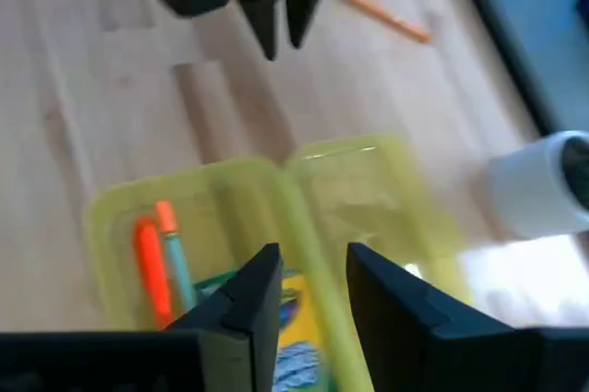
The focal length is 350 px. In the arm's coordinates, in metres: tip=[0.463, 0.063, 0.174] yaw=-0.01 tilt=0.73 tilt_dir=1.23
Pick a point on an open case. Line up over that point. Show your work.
Open case: pixel (256, 207)
Where the gripper would land: (233, 291)
Error right in the picture ~ 0.016 m
Error up in the picture ~ 0.070 m
Picture right, in the arm's axes = (cos(yaw), sin(yaw)) = (cos(-0.01), sin(-0.01)) = (1.000, -0.010)
Picture up, in the arm's axes = (-sin(yaw), cos(yaw)) = (0.010, 1.000)
Move = error right * picture right + error up * picture up = 0.016 * (1.000, -0.010) + 0.070 * (0.010, 1.000) = (0.017, 0.070) m
New position = tip + move = (0.463, 0.063) + (0.017, 0.070) = (0.480, 0.133) m
Length of the move = sqrt(0.017**2 + 0.070**2) = 0.072 m
Already lined up (within 0.02 m)? 0.072 >= 0.02, so no
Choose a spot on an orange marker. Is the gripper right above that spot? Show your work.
Orange marker: pixel (149, 270)
Where the gripper would land: (233, 291)
Error right in the picture ~ -0.063 m
Error up in the picture ~ 0.012 m
Picture right, in the arm's axes = (cos(yaw), sin(yaw)) = (cos(-0.01), sin(-0.01)) = (1.000, -0.010)
Picture up, in the arm's axes = (-sin(yaw), cos(yaw)) = (0.010, 1.000)
Move = error right * picture right + error up * picture up = -0.063 * (1.000, -0.010) + 0.012 * (0.010, 1.000) = (-0.063, 0.013) m
New position = tip + move = (0.463, 0.063) + (-0.063, 0.013) = (0.400, 0.076) m
Length of the move = sqrt((-0.063)**2 + 0.013**2) = 0.064 m
Lined up (within 0.02 m)? 0.064 >= 0.02, so no
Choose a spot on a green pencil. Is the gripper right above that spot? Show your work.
Green pencil: pixel (176, 261)
Where the gripper would land: (233, 291)
Error right in the picture ~ -0.045 m
Error up in the picture ~ 0.020 m
Picture right, in the arm's axes = (cos(yaw), sin(yaw)) = (cos(-0.01), sin(-0.01)) = (1.000, -0.010)
Picture up, in the arm's axes = (-sin(yaw), cos(yaw)) = (0.010, 1.000)
Move = error right * picture right + error up * picture up = -0.045 * (1.000, -0.010) + 0.020 * (0.010, 1.000) = (-0.045, 0.020) m
New position = tip + move = (0.463, 0.063) + (-0.045, 0.020) = (0.418, 0.083) m
Length of the move = sqrt((-0.045)**2 + 0.020**2) = 0.049 m
Lined up (within 0.02 m)? 0.049 >= 0.02, so no
